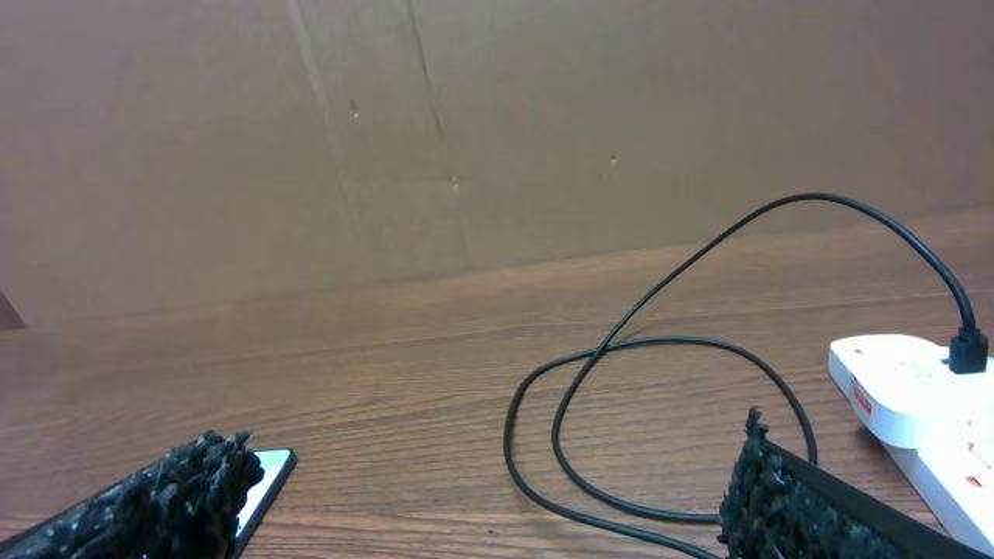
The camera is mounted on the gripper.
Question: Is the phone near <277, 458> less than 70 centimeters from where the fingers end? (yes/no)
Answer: yes

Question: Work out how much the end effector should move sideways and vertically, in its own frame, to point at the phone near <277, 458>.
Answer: 17.0 centimeters left, 22.0 centimeters down

